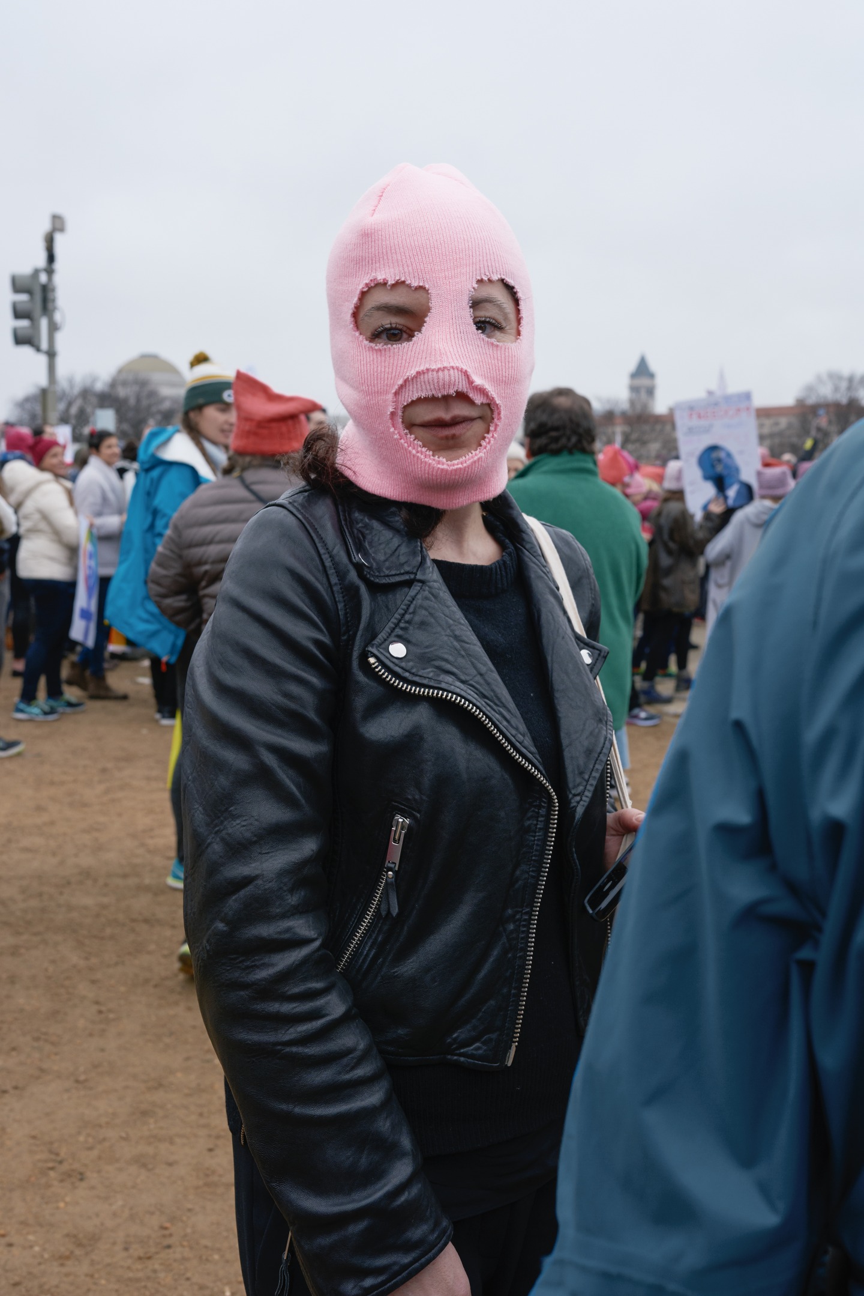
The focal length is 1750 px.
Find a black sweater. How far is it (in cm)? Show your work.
Pixel: (551, 1016)
Edges: (488, 1208), (515, 550)
Size in the image = sqrt((515 - 488)^2 + (1208 - 550)^2) = 659 px
Real size: about 65.8 cm
Depth = focal length * real size / size in the image = 1750 * 65.8 / 659 = 174.7 cm
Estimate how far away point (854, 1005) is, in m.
1.284
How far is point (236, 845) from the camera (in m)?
1.640
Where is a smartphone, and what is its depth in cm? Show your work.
Pixel: (609, 889)
Edges: (595, 917), (633, 841)
Size in the image = sqrt((633 - 595)^2 + (917 - 841)^2) = 85 px
Real size: about 8.7 cm
Depth = focal length * real size / size in the image = 1750 * 8.7 / 85 = 179.1 cm
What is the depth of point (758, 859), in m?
1.308
